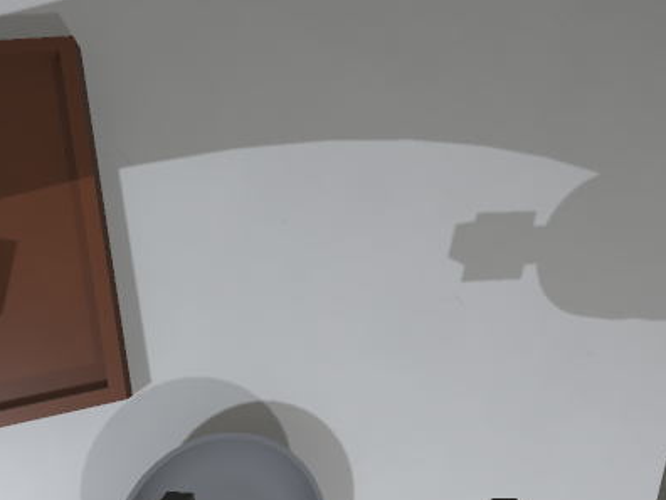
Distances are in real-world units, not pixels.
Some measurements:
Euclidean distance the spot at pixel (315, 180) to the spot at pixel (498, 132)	13.3 centimeters
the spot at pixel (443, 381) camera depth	33.3 centimeters
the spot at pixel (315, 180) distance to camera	33.6 centimeters
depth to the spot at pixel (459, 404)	33.3 centimeters
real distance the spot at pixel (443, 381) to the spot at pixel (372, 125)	16.9 centimeters
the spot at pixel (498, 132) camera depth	36.1 centimeters
